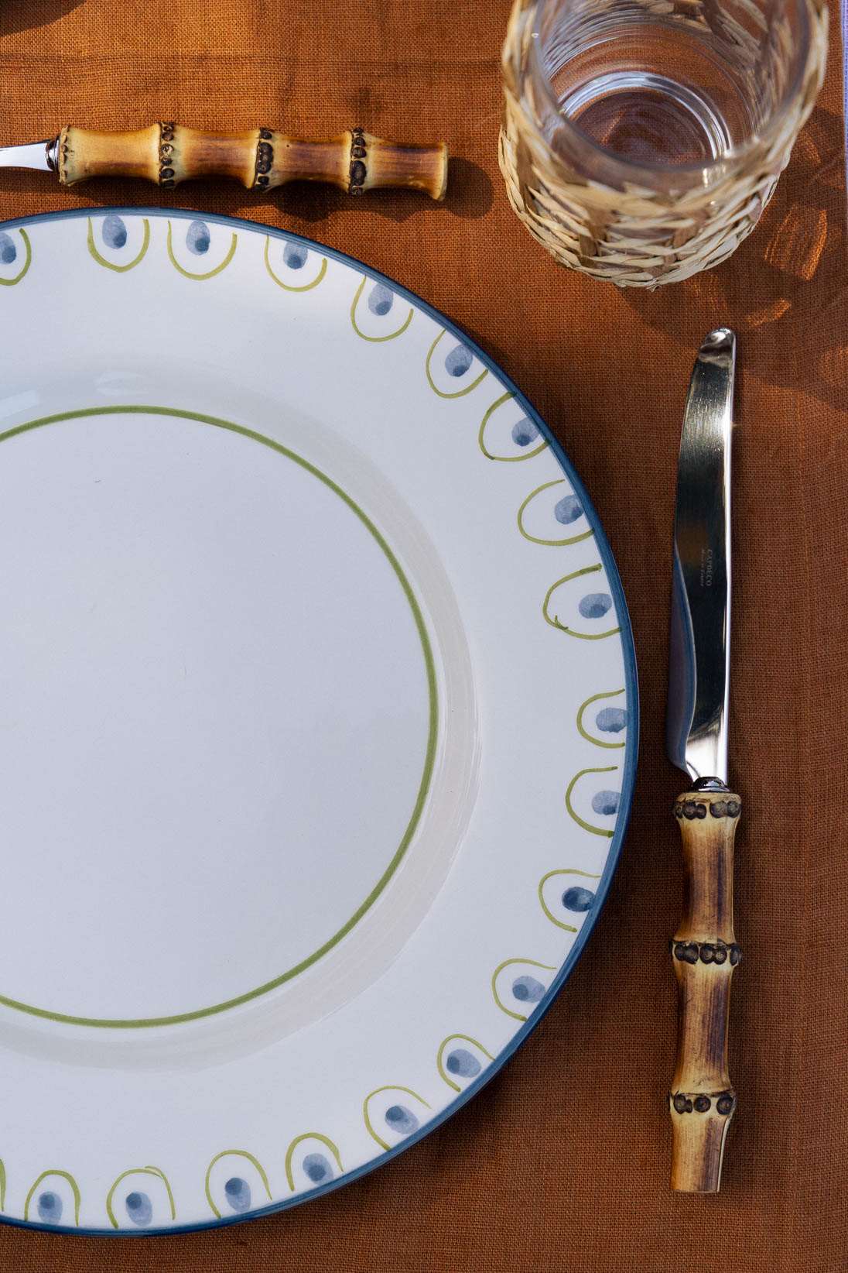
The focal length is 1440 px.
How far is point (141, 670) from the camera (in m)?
0.402
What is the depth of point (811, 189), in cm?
41.0
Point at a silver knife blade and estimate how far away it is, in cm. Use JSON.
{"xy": [701, 568], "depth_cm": 39.6}
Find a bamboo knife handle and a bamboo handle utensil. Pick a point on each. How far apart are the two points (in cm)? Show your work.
Bamboo knife handle: pixel (703, 990), depth ≈ 38.4 cm
Bamboo handle utensil: pixel (705, 766), depth ≈ 39.2 cm
Difference across the image ≈ 5.9 cm
Depth difference = 39.2 − 38.4 = 0.8 cm
Distance = √(difference across the image² + depth difference²) = √(5.9² + 0.8²) = 6.0 cm
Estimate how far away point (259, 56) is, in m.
0.414
